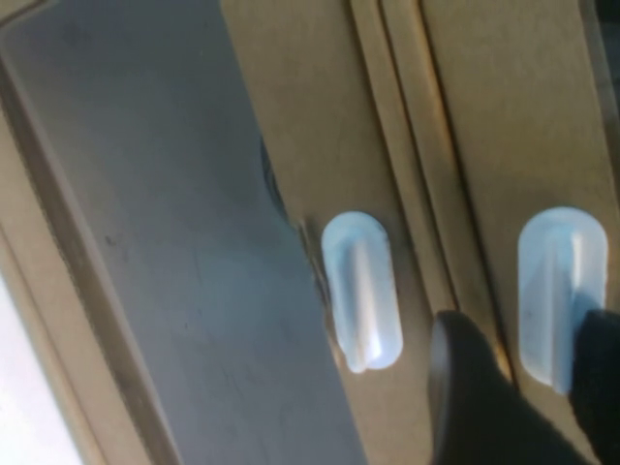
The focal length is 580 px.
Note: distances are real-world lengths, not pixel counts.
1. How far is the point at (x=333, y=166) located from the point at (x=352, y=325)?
3.5cm
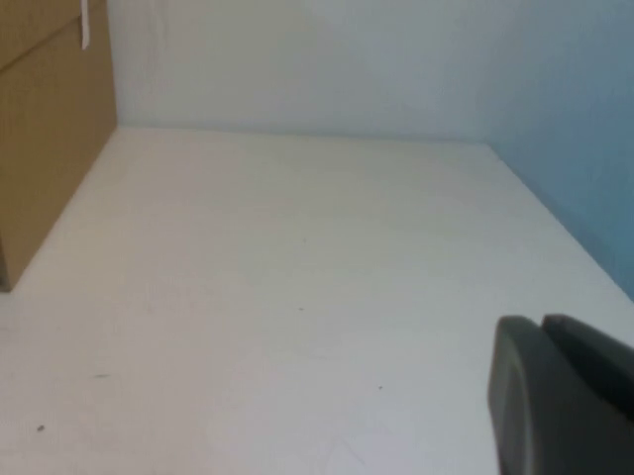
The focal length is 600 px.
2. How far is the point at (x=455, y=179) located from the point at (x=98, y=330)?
43.1cm
